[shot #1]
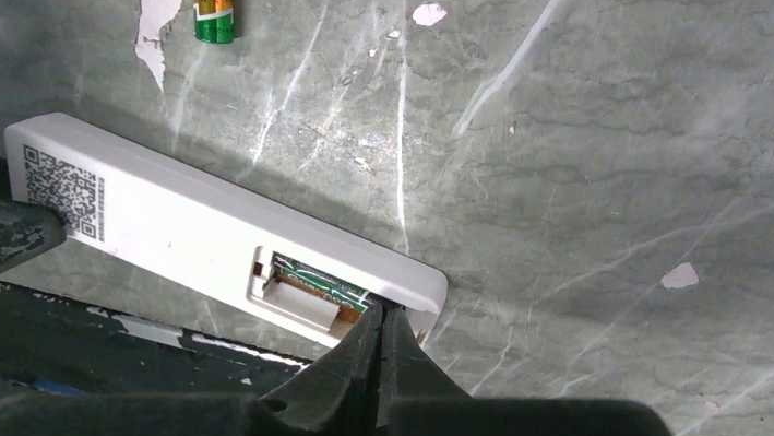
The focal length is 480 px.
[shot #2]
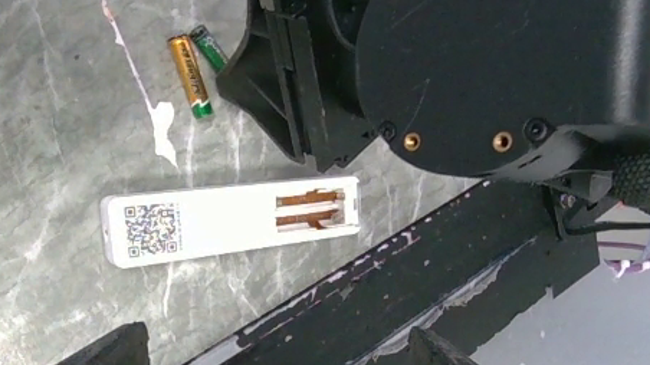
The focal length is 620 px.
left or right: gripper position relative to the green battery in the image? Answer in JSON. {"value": "right"}
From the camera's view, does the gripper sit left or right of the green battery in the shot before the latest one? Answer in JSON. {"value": "right"}
